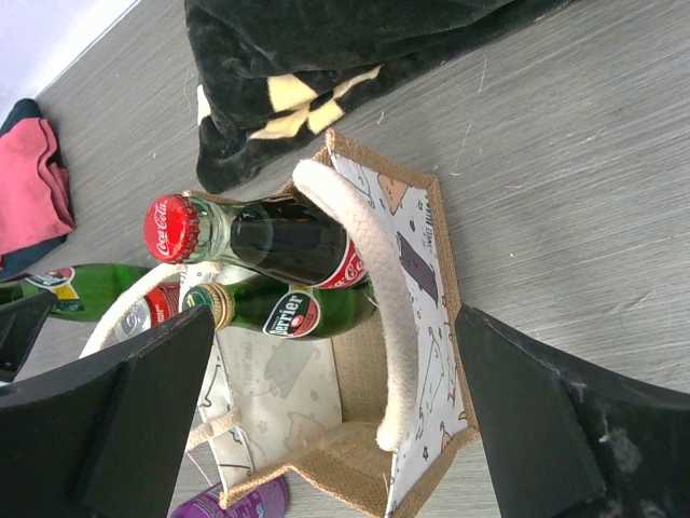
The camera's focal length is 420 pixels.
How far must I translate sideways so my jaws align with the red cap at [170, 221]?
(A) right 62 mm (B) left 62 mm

(B) left 62 mm

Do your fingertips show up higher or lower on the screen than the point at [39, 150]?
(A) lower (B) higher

(A) lower

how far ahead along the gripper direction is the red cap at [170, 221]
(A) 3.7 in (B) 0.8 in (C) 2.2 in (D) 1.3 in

(D) 1.3 in

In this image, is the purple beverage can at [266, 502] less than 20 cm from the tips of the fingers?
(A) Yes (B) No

(B) No

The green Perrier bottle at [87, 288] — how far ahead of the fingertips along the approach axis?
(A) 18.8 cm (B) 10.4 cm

(A) 18.8 cm

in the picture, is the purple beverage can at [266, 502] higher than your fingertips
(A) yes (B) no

(B) no

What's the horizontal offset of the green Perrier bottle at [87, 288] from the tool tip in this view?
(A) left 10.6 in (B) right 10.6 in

(A) left 10.6 in

